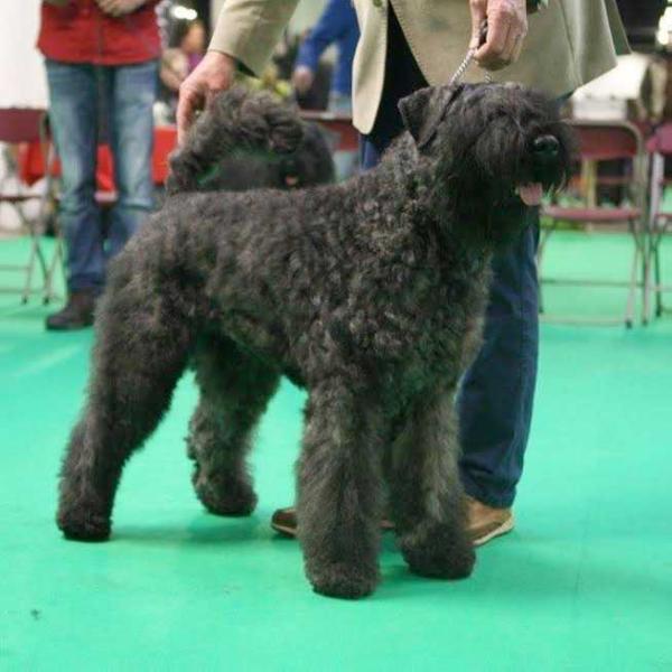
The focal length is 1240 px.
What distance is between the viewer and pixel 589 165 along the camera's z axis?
11.7 m

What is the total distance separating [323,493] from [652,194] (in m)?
5.21

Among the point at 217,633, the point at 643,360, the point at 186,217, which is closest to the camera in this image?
the point at 217,633

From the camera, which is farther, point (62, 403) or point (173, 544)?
point (62, 403)

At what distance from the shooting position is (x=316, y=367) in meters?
2.32

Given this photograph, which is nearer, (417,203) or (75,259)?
(417,203)

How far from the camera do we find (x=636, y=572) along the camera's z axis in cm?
255

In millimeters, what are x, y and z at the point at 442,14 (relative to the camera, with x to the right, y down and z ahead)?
(222, -668, 2568)

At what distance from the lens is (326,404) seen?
2291mm

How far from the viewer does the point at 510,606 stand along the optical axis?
2.33m

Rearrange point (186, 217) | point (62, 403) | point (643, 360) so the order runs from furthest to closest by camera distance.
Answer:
point (643, 360) > point (62, 403) > point (186, 217)

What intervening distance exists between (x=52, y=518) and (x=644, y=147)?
456 centimetres

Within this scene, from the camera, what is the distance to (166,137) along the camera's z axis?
27.0ft

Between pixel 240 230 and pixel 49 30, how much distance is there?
131 inches

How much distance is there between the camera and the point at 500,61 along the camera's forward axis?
2.30 metres

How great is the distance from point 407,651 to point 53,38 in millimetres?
4012

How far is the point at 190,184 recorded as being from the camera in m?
2.77

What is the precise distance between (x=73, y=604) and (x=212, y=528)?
59cm

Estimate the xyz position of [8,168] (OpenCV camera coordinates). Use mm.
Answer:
(-2201, -1125, 8320)

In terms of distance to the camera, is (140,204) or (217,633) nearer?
(217,633)

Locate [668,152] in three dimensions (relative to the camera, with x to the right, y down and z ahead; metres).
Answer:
(1.63, -0.90, 6.07)

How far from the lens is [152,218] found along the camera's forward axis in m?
2.65

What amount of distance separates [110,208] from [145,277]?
152 inches
